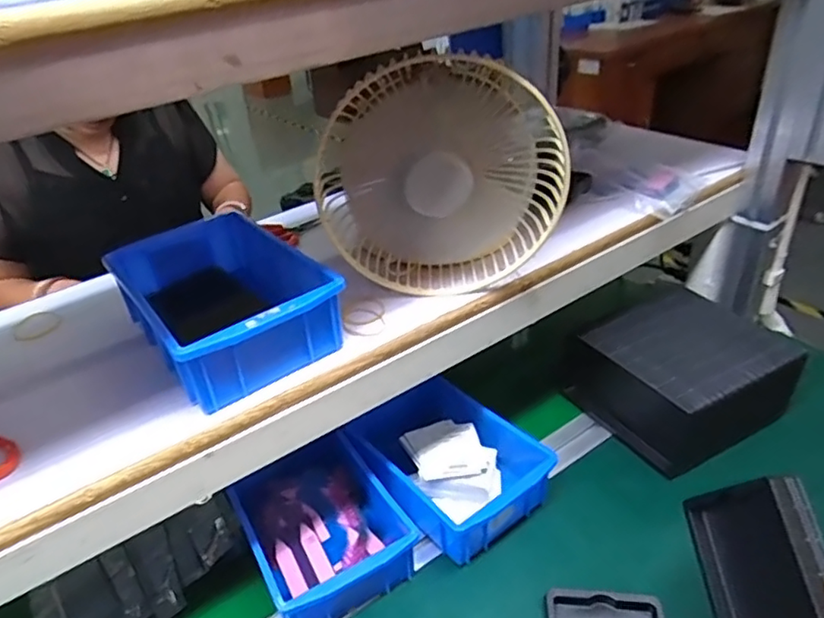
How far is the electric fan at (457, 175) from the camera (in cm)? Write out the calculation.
Opposite edges: (315, 174), (571, 174)
Actual size ≈ 22.0 cm
Size in the image = 571 − 315 = 256 px
Focal length ≈ 590 px
Depth = focal length × actual size ÷ size in the image = 590 × 22.0 ÷ 256 = 50.7 cm
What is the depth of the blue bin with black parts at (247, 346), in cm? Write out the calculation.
Opposite edges: (169, 366), (343, 278)
Actual size ≈ 16.4 cm
Size in the image = √((343 − 169)² + (366 − 278)²) = 195 px
Depth = focal length × actual size ÷ size in the image = 590 × 16.4 ÷ 195 = 49.6 cm
